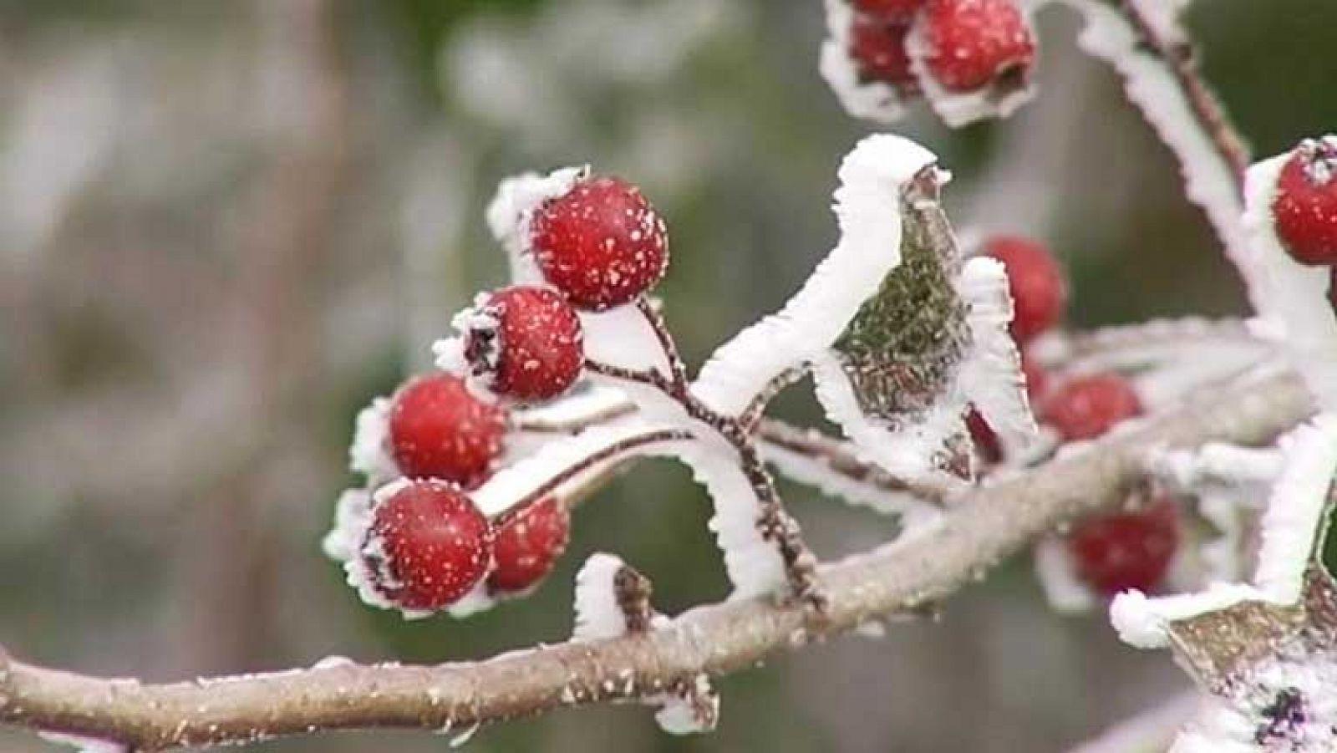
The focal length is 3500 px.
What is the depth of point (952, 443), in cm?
19.7
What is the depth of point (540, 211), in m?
0.198
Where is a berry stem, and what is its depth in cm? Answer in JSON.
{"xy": [586, 467], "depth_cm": 21.0}
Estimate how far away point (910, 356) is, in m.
0.198
